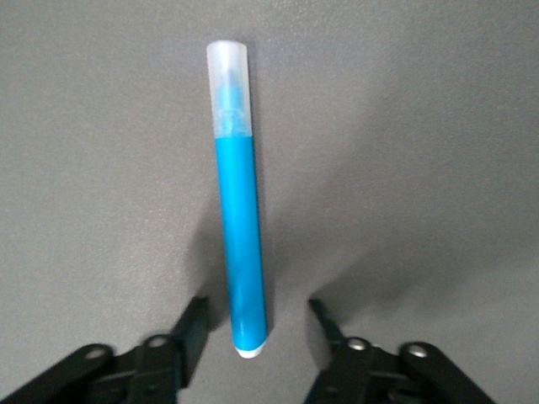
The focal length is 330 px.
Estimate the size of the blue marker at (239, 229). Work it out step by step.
True size ≈ 12.9 cm
Endpoints: (226, 41), (248, 356)
Size in the image = √((248 - 226)² + (356 - 41)²) = 316 px
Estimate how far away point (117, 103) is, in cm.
13.7
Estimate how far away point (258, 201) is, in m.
0.14
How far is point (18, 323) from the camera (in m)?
0.16
